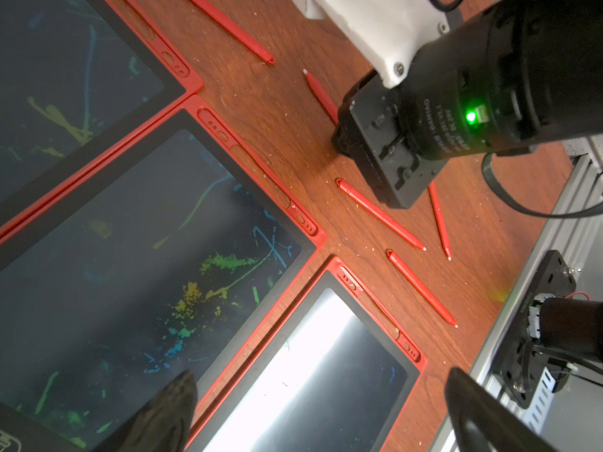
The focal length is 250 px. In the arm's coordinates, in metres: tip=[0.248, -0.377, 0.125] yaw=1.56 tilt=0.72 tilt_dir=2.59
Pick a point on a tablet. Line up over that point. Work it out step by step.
Tablet: at (124, 254)
Going straight down, the gripper lands at: (267, 322)
Gap right in the picture ≈ -0.091 m
Gap up in the picture ≈ 0.047 m
Picture right, in the arm's axes = (cos(yaw), sin(yaw)) = (cos(1.56), sin(1.56)) = (0.011, 1.000)
Picture up, in the arm's axes = (-sin(yaw), cos(yaw)) = (-1.000, 0.011)
Move = gap right × picture right + gap up × picture up = -0.091 × (0.011, 1.000) + 0.047 × (-1.000, 0.011) = (-0.048, -0.090) m
New position = tip + move = (0.248, -0.377) + (-0.048, -0.090) = (0.200, -0.467) m
Distance to move = √((-0.048)² + (-0.090)²) = 0.102 m
Lined up to begin with (within 0.02 m)? 0.102 ≥ 0.02, so no
